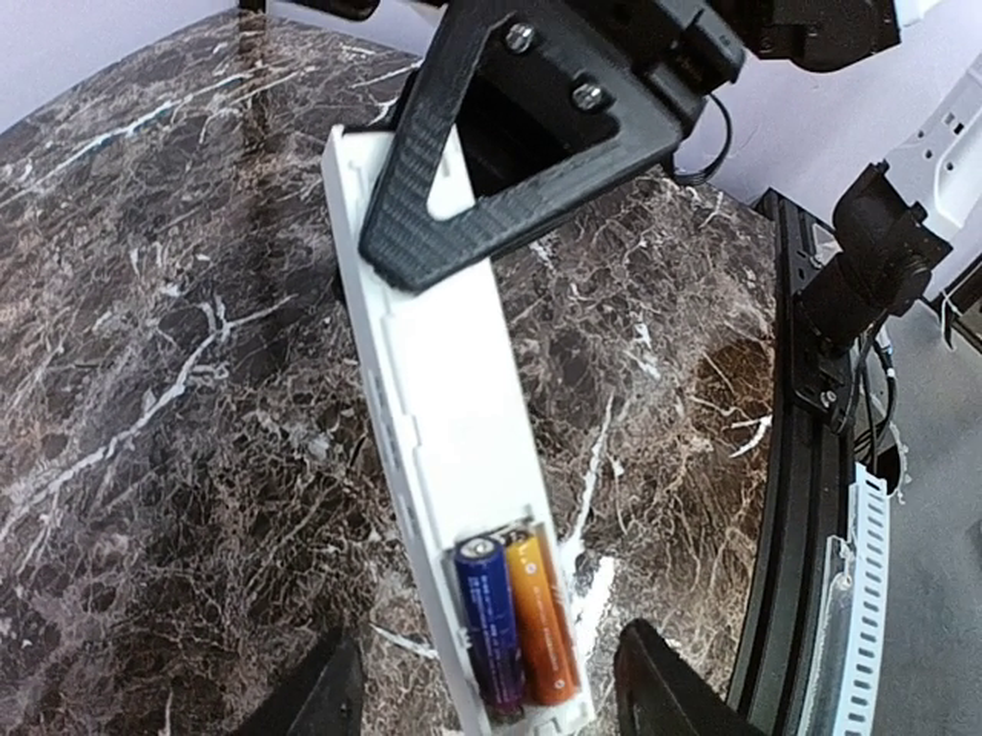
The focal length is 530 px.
**Question:** How far is the purple-blue battery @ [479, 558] from the tool's pointing line, up or down, in the wrist camera image? Tell me briefly.
**Answer:** About 0.014 m up.

**Question:** What's the approach-axis offset to the purple-blue battery from the fingertips? Tell me briefly.
**Answer:** Roughly 0.012 m ahead of the tips.

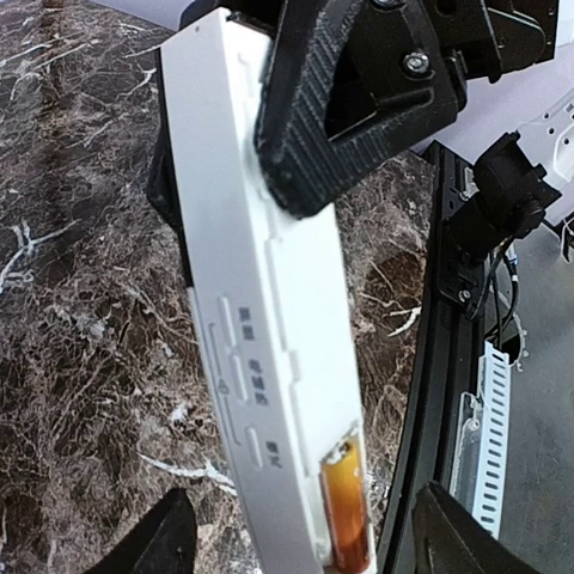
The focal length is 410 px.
**Question:** How far is the battery @ [342, 472] from the tool's pointing line, up or down, in the wrist camera image? Tell me briefly.
**Answer:** About 0.011 m up.

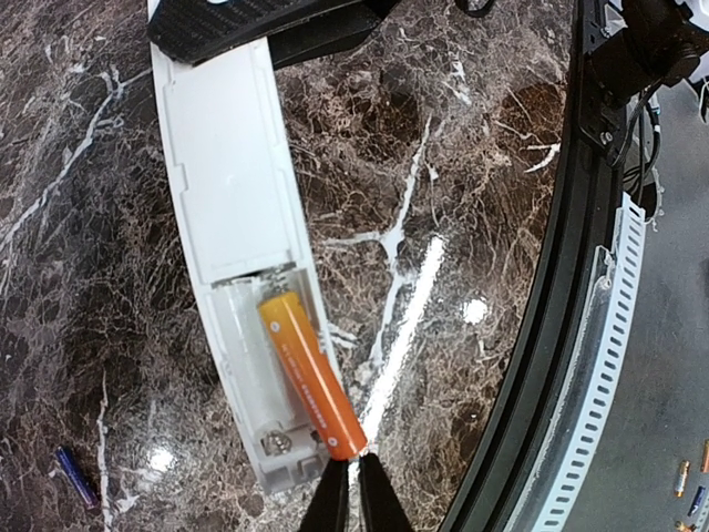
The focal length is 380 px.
**Question:** How far is the purple-blue battery @ [64, 457] from the tool's pointing line, up or down, in the wrist camera image? Tell me briefly.
**Answer:** About 0.088 m down.

